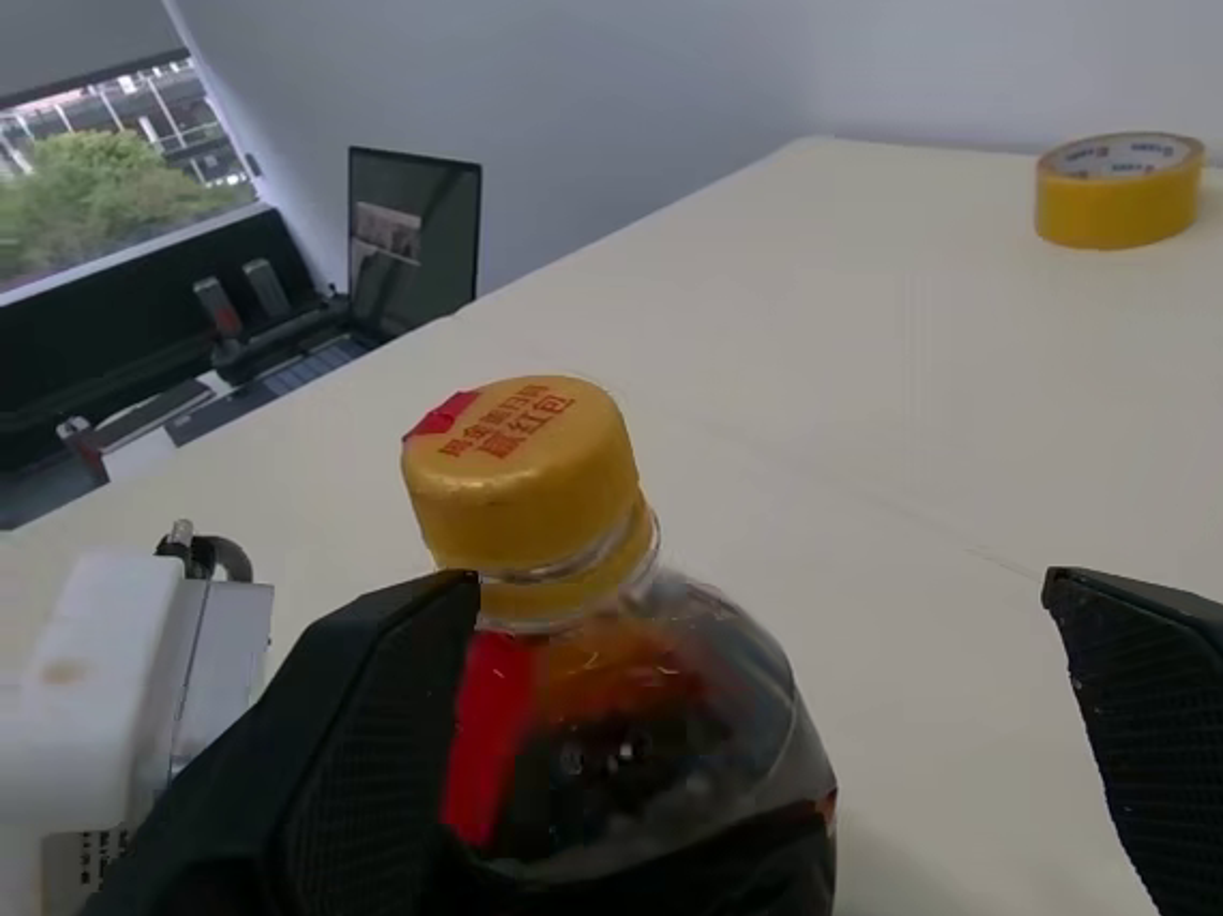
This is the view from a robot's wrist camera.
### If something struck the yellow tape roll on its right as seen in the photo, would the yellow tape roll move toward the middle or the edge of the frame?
The middle.

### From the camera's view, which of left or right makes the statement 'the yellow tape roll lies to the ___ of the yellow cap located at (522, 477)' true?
Right.

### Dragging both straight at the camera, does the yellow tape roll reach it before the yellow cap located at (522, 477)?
No.

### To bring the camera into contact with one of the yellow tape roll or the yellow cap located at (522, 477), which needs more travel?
The yellow tape roll.

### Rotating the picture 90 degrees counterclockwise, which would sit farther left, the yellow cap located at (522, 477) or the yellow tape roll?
The yellow tape roll.

